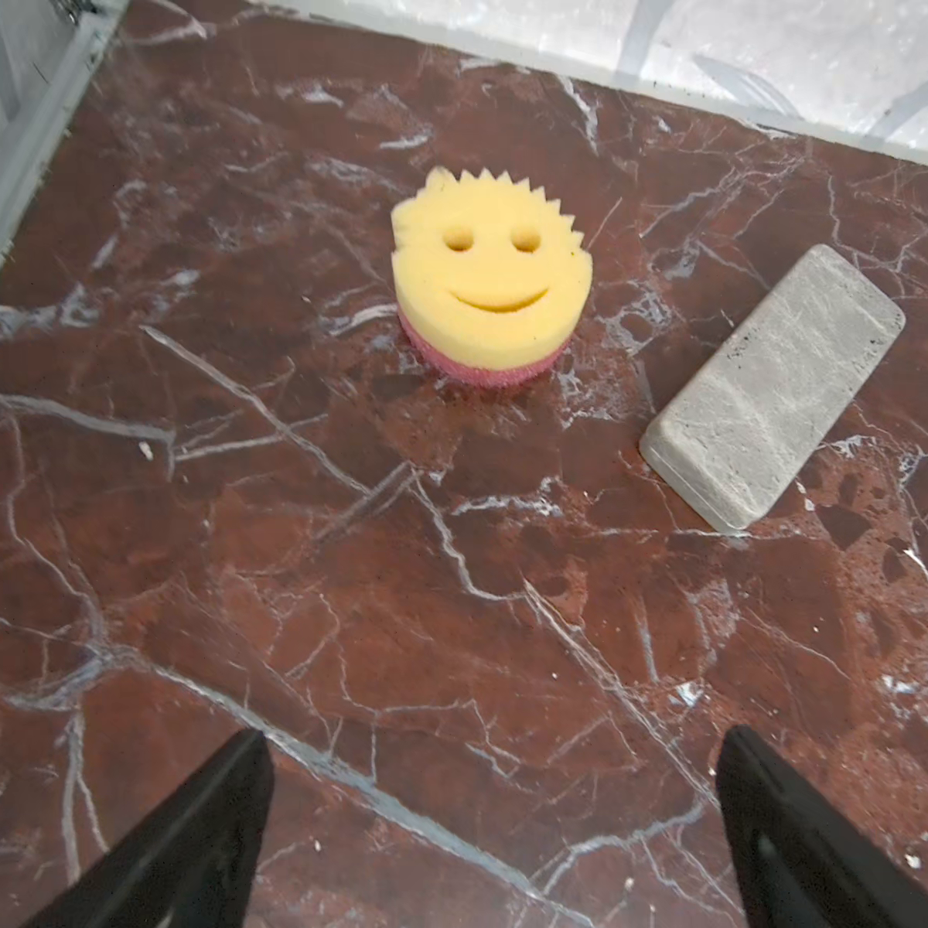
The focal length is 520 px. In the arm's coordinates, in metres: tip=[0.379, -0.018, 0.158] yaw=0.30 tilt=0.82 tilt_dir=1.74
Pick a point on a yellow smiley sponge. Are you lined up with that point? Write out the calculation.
Yellow smiley sponge: at (491, 281)
Spot straight below the gripper: (446, 704)
Gap right in the picture ≈ 0.015 m
Gap up in the picture ≈ 0.181 m
Picture right, in the arm's axes = (cos(yaw), sin(yaw)) = (cos(0.30), sin(0.30)) = (0.955, 0.296)
Picture up, in the arm's axes = (-sin(yaw), cos(yaw)) = (-0.296, 0.955)
Move = gap right × picture right + gap up × picture up = 0.015 × (0.955, 0.296) + 0.181 × (-0.296, 0.955) = (-0.039, 0.177) m
Goal = tip + move = (0.379, -0.018) + (-0.039, 0.177) = (0.340, 0.159) m
Length of the move = √((-0.039)² + 0.177²) = 0.181 m
Lined up (within 0.02 m)? 0.181 ≥ 0.02, so no
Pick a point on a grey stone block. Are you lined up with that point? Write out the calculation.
Grey stone block: at (772, 384)
Spot straight below the gripper: (446, 704)
Gap right in the picture ≈ 0.159 m
Gap up in the picture ≈ 0.139 m
Picture right, in the arm's axes = (cos(yaw), sin(yaw)) = (cos(0.30), sin(0.30)) = (0.955, 0.296)
Picture up, in the arm's axes = (-sin(yaw), cos(yaw)) = (-0.296, 0.955)
Move = gap right × picture right + gap up × picture up = 0.159 × (0.955, 0.296) + 0.139 × (-0.296, 0.955) = (0.111, 0.180) m
Goal = tip + move = (0.379, -0.018) + (0.111, 0.180) = (0.490, 0.162) m
Length of the move = √(0.111² + 0.180²) = 0.211 m
Lined up (within 0.02 m)? 0.211 ≥ 0.02, so no
